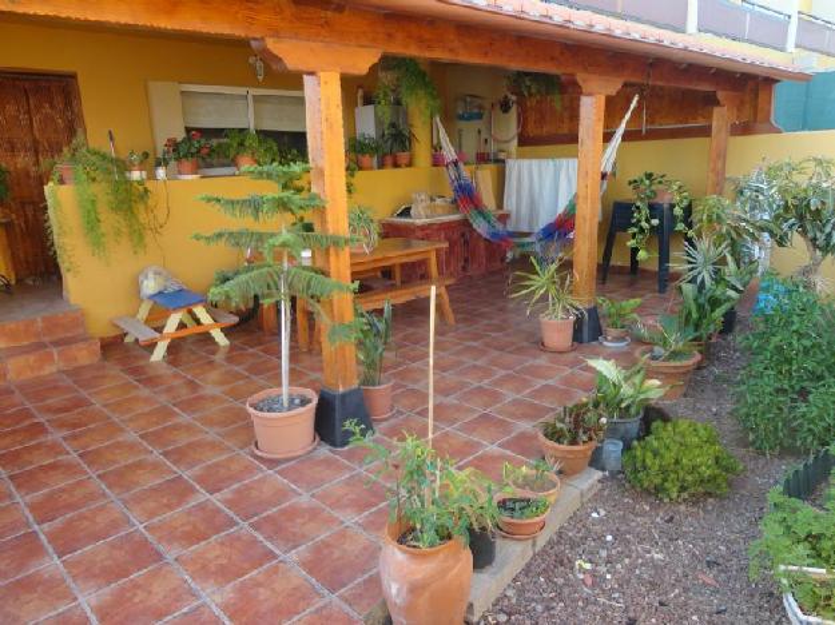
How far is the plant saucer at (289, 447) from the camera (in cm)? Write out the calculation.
Edges: (252, 448), (317, 444)
Actual size ~ 30.8 cm
Size in the image = sqrt((317 - 252)**2 + (448 - 444)**2) = 65 px
Focal length ~ 600 px
Distance from the camera = focal length * actual size / size in the image = 600 * 30.8 / 65 = 284.3 cm
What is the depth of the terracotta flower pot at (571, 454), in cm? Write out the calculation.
Edges: (538, 438), (595, 447)
Actual size ~ 25.2 cm
Size in the image = sqrt((595 - 538)**2 + (447 - 438)**2) = 58 px
Distance from the camera = focal length * actual size / size in the image = 600 * 25.2 / 58 = 260.7 cm
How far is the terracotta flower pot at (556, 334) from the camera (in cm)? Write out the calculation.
Edges: (556, 318), (556, 352)
Actual size ~ 23.5 cm
Size in the image = 352 - 318 = 34 px
Distance from the camera = focal length * actual size / size in the image = 600 * 23.5 / 34 = 414.7 cm
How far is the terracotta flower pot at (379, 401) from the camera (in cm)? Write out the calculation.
Edges: (381, 383), (380, 420)
Actual size ~ 19.7 cm
Size in the image = sqrt((381 - 380)**2 + (420 - 383)**2) = 37 px
Distance from the camera = focal length * actual size / size in the image = 600 * 19.7 / 37 = 319.5 cm
